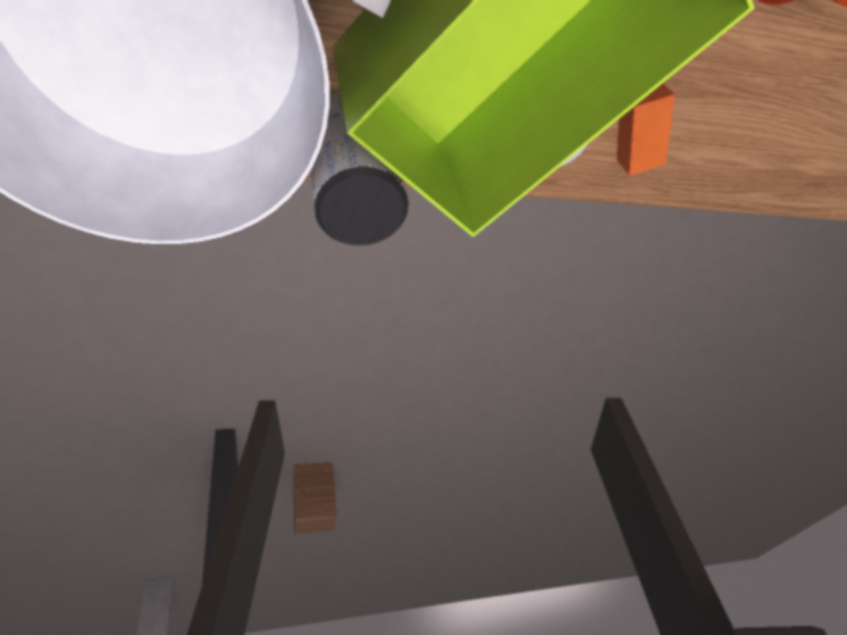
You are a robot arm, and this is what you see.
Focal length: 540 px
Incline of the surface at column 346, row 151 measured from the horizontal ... 90°
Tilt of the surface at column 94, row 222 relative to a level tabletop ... 86°
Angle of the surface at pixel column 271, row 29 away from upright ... 90°
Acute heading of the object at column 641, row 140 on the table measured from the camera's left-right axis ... 77°
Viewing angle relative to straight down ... 48°
